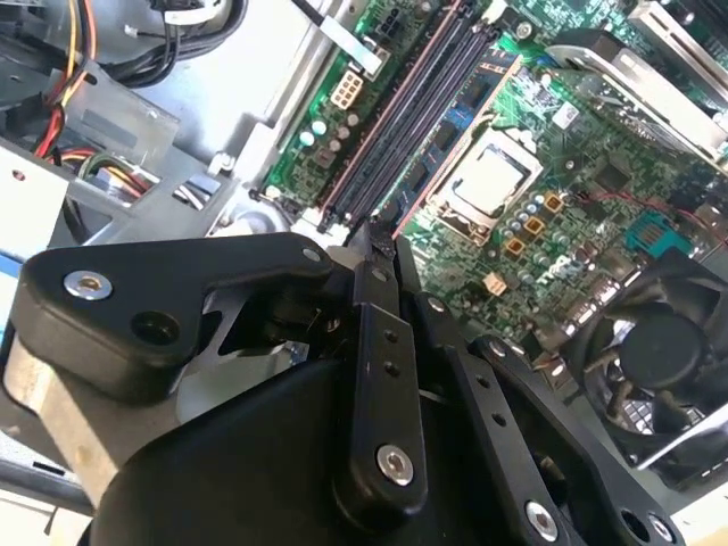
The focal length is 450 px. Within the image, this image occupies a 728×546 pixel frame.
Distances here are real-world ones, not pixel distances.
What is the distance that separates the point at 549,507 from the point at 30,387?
8.2cm

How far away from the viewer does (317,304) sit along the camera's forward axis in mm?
111

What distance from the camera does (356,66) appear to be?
0.244 metres

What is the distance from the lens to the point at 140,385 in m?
0.066

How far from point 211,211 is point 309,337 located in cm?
15.4

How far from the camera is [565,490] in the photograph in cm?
8.7

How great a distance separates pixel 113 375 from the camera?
0.065 metres

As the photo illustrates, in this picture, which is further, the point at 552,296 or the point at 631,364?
the point at 552,296

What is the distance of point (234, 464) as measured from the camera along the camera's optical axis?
5.9 centimetres

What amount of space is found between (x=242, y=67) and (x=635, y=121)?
218 mm

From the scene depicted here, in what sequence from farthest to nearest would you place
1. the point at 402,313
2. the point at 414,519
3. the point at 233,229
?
the point at 233,229
the point at 402,313
the point at 414,519

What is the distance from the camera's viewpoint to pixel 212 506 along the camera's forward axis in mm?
53

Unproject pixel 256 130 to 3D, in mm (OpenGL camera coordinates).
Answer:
(-65, 87, -274)

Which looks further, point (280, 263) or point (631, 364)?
point (631, 364)

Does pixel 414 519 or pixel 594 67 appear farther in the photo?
pixel 594 67

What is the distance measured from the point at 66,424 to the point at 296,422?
0.033m

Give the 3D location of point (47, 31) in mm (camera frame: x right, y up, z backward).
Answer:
(-172, 131, -243)

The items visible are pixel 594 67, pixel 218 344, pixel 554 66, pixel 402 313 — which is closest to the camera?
pixel 218 344

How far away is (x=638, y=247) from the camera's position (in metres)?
0.297

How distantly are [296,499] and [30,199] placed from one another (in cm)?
13.2

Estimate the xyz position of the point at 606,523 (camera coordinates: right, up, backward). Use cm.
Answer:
(4.1, -4.2, -7.5)

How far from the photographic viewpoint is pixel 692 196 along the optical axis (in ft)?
0.931

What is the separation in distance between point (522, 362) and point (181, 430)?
0.282ft
